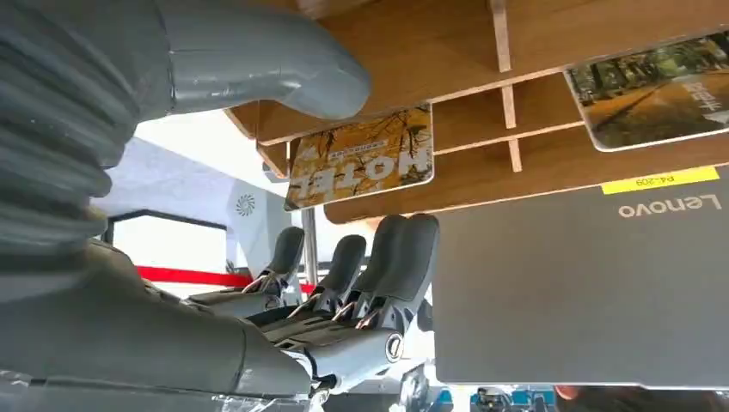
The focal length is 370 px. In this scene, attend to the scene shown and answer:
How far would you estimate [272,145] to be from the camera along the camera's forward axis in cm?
16.1

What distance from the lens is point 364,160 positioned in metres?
0.129

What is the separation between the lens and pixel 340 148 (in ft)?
0.449

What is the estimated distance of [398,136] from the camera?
130mm

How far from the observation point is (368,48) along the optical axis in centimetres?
14.9

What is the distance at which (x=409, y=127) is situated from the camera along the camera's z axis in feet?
0.428

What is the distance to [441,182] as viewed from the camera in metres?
0.182

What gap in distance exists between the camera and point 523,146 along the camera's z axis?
174mm

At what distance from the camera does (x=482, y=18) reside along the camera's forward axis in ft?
0.440
